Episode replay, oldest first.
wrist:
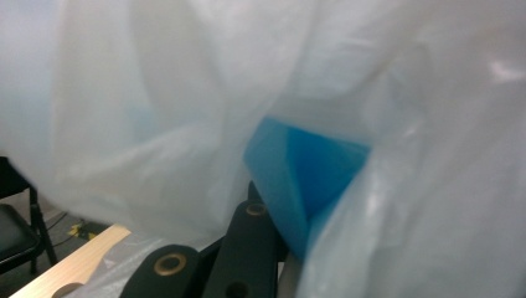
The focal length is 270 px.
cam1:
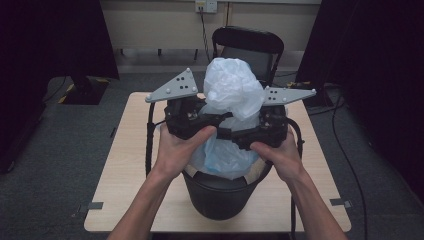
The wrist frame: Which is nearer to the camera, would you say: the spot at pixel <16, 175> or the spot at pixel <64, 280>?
The spot at pixel <64, 280> is nearer the lens.
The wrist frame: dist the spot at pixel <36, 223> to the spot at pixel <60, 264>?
Straight line: 59.2 centimetres.
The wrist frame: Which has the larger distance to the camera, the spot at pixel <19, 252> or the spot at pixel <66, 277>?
It would be the spot at pixel <19, 252>.
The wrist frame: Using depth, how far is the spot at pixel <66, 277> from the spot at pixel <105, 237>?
I get 11.2 centimetres.
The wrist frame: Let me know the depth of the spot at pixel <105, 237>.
The depth is 61.8 centimetres.
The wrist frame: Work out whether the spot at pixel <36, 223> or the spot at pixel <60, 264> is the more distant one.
Looks like the spot at pixel <36, 223>.
